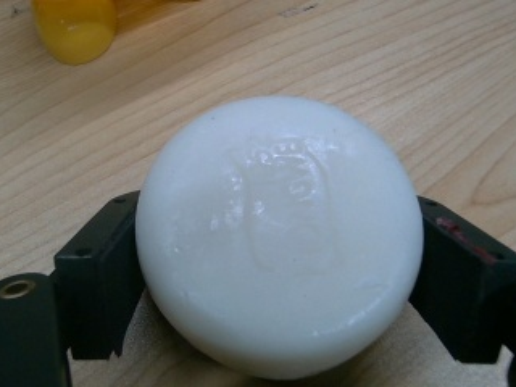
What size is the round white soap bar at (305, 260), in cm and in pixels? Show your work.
Actual size ≈ 6.0 cm
Opposite edges: (178, 133), (379, 334)
Apparent size = √((379 - 178)² + (334 - 133)²) = 284 px
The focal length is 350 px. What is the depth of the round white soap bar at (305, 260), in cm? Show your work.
Distance = focal length × actual size / apparent size = 350 × 6.0 / 284 = 7.4 cm
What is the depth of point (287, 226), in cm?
7.0
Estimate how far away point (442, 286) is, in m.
0.073
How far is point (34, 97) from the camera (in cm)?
13.9
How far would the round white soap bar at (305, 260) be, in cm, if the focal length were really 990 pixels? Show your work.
Distance = focal length × actual size / apparent size = 990 × 6.0 / 284 = 20.9 cm
